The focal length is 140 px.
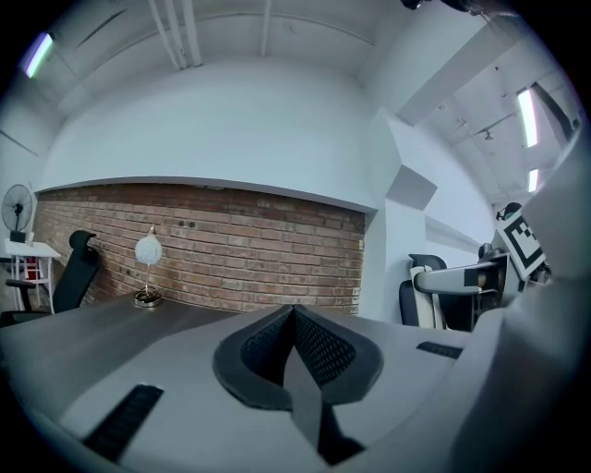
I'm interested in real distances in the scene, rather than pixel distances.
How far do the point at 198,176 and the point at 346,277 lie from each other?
1032mm

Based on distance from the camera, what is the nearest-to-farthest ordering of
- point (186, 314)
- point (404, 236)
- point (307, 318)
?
point (307, 318), point (186, 314), point (404, 236)

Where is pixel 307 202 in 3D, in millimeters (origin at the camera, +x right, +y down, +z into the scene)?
(85, -213, 842)

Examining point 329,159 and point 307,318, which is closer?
point 307,318

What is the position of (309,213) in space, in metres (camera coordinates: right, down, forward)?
(0.101, -0.143, 0.838)

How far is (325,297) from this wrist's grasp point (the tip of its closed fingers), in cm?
77.9

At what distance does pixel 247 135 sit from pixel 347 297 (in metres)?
1.158

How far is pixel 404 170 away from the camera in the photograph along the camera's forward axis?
2.003 feet

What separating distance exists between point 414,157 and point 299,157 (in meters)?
0.717

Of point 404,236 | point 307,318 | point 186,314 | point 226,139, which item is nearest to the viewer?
point 307,318

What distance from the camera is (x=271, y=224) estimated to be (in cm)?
78.8

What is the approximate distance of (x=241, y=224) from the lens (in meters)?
0.756

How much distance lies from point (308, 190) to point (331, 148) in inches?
13.95

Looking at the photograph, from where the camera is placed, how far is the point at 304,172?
711 millimetres

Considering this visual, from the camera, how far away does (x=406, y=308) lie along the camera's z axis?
0.525 metres

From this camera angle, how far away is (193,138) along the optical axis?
61.3 centimetres

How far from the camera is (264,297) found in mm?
734

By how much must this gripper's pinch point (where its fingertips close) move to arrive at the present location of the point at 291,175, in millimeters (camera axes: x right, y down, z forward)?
(-18, -375, 585)

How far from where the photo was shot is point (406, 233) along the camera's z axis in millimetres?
734

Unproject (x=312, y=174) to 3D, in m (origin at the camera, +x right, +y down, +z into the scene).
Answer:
(0.106, -0.346, 0.720)

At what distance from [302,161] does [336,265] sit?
2.128 ft

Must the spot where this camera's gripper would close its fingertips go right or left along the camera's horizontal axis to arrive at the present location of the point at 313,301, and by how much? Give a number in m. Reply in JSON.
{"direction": "right", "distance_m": 0.113}

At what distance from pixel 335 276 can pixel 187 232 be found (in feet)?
3.019

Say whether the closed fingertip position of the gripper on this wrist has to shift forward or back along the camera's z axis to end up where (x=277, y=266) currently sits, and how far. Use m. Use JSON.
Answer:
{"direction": "forward", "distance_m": 0.657}

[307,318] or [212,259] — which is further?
[212,259]

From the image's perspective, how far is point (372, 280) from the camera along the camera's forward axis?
759mm
